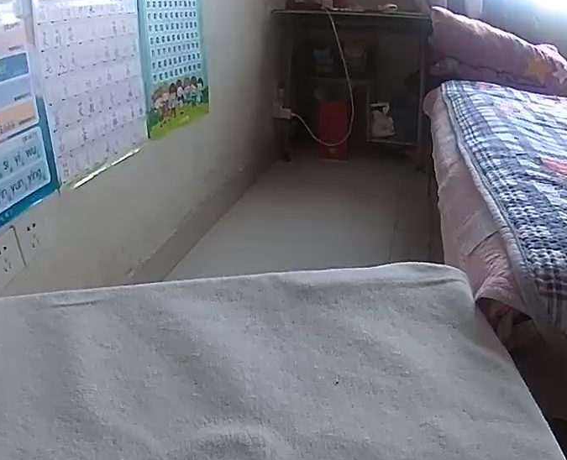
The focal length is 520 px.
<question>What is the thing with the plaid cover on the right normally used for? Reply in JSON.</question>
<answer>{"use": "sleeping"}</answer>
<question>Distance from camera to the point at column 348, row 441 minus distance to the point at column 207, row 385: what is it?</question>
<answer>about -49 mm</answer>
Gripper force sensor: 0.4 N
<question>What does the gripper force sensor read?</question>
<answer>0.4 N</answer>
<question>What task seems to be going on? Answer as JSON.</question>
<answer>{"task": "possibly handling or spreading out a pale cloth"}</answer>
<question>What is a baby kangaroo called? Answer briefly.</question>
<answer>A joey</answer>
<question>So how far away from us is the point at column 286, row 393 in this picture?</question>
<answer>about 338 mm</answer>
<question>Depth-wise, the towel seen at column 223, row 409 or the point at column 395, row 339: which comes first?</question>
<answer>the towel seen at column 223, row 409</answer>
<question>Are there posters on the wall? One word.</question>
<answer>Yes</answer>
